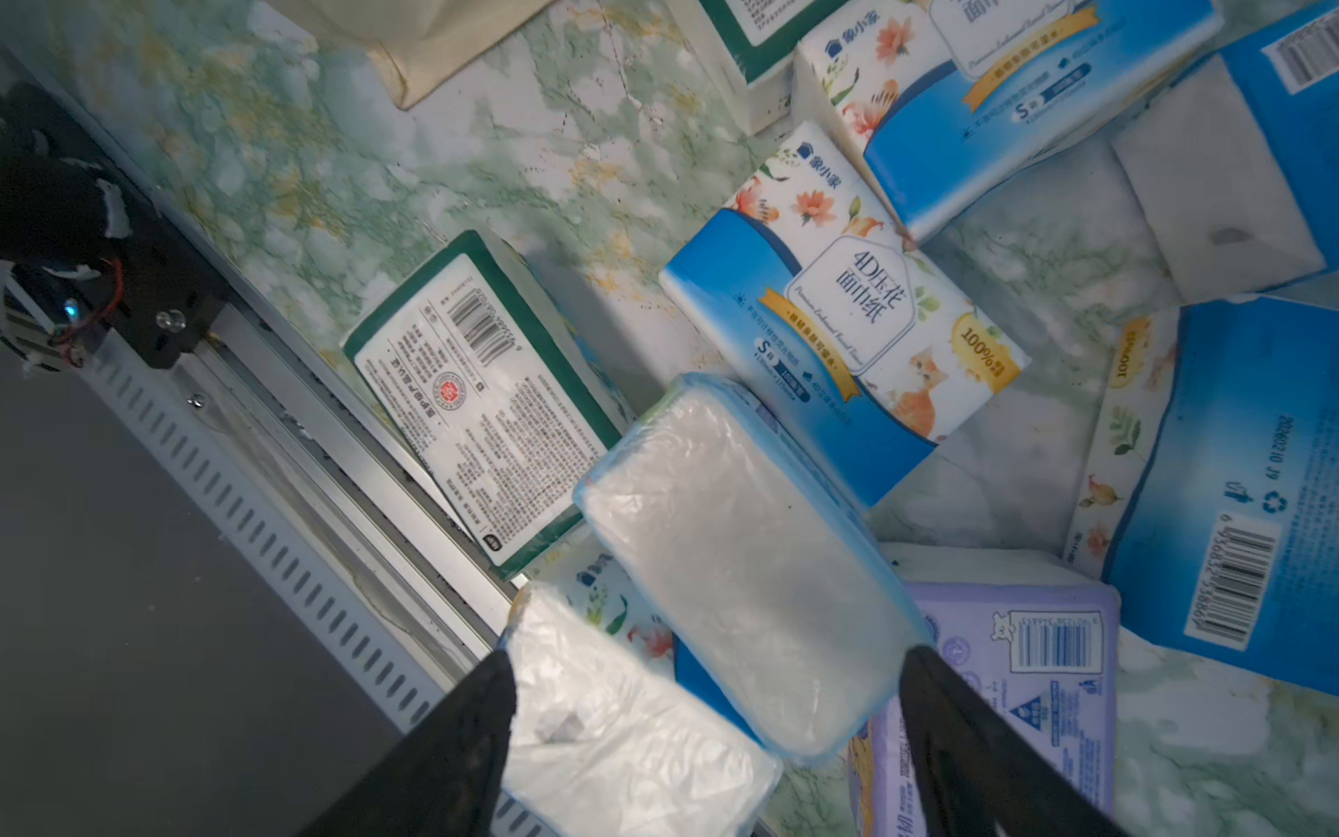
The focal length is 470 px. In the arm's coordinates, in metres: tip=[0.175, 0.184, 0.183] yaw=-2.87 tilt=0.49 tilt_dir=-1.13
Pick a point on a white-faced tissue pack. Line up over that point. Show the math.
White-faced tissue pack: pixel (739, 564)
Going straight down, the gripper lands at: (709, 601)
Offset right in the image ≈ 0.009 m
Offset up in the image ≈ 0.010 m
Image right, in the arm's axes = (cos(yaw), sin(yaw)) = (cos(-2.87), sin(-2.87)) = (-0.963, -0.268)
Image up, in the arm's axes = (-sin(yaw), cos(yaw)) = (0.268, -0.963)
Move = offset right × image right + offset up × image up = 0.009 × (-0.963, -0.268) + 0.010 × (0.268, -0.963) = (-0.006, -0.012) m
Goal = tip + move = (0.175, 0.184) + (-0.006, -0.012) = (0.169, 0.172) m
Length of the move = √((-0.006)² + (-0.012)²) = 0.013 m
Lined up already (within 0.02 m)? 0.013 < 0.02, so yes
